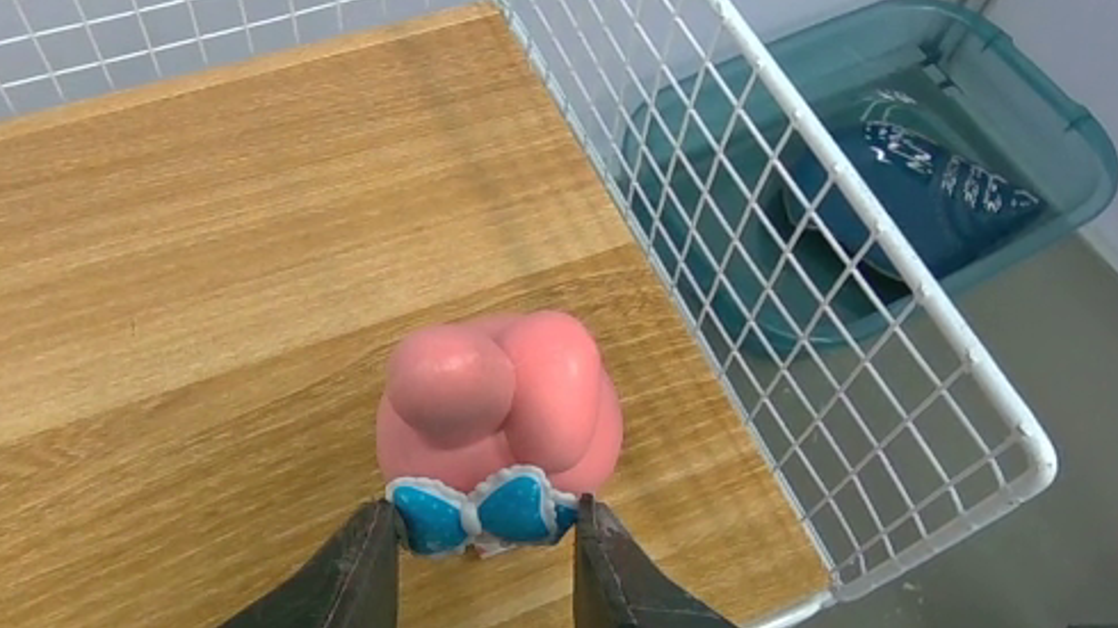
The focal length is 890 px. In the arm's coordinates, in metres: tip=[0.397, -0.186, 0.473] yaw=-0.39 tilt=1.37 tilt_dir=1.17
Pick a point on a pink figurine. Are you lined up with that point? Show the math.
Pink figurine: at (500, 425)
Spot straight below the gripper: (484, 524)
Gap right in the picture ≈ 0.002 m
Gap up in the picture ≈ 0.012 m
Picture right, in the arm's axes = (cos(yaw), sin(yaw)) = (cos(-0.39), sin(-0.39)) = (0.925, -0.380)
Picture up, in the arm's axes = (-sin(yaw), cos(yaw)) = (0.380, 0.925)
Move = gap right * picture right + gap up * picture up = 0.002 * (0.925, -0.380) + 0.012 * (0.380, 0.925) = (0.006, 0.010) m
New position = tip + move = (0.397, -0.186) + (0.006, 0.010) = (0.403, -0.176) m
Length of the move = sqrt(0.006^2 + 0.010^2) = 0.012 m
Lined up (within 0.02 m)? 0.012 < 0.02, so yes
